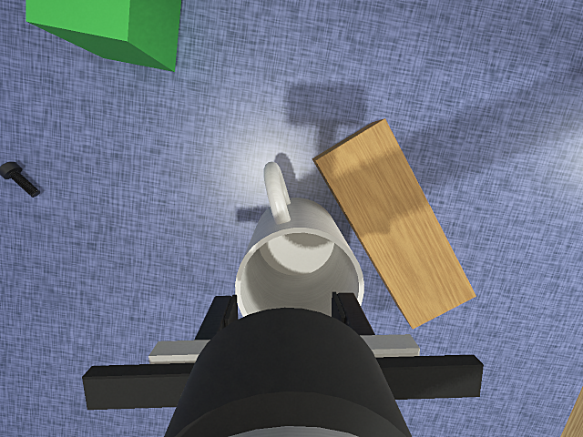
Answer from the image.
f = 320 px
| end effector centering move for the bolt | 224 mm to the left and 50 mm up |
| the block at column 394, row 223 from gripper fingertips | 138 mm |
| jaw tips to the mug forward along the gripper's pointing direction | 143 mm |
